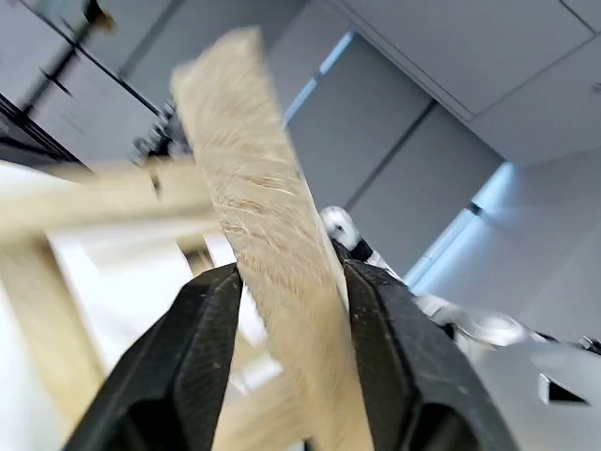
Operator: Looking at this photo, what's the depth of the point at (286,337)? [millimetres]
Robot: about 93 mm
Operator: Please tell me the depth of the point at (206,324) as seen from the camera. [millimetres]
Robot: about 66 mm
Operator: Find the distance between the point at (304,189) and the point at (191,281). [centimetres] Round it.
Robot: about 5 cm
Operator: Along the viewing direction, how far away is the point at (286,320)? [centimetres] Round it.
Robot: about 9 cm
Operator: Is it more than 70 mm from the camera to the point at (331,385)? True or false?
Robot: true
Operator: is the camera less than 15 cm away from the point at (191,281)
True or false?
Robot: true
